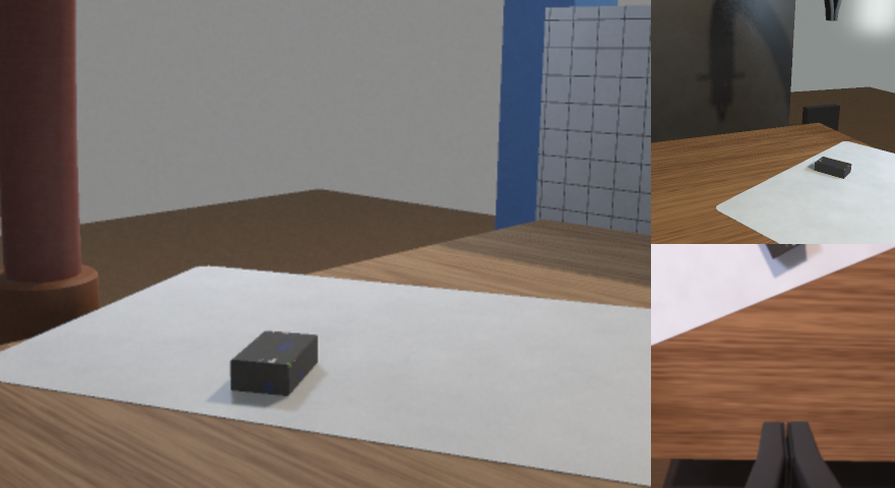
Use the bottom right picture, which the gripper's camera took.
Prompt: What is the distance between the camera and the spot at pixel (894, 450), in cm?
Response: 51.9 cm

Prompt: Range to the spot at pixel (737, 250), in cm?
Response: 39.7 cm

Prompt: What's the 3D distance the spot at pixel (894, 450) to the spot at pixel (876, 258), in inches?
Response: 10.5 in

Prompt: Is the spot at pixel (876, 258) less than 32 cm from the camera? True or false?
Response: False

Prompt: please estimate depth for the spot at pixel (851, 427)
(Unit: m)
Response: 0.499 m

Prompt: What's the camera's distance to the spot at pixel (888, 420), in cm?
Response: 49.6 cm

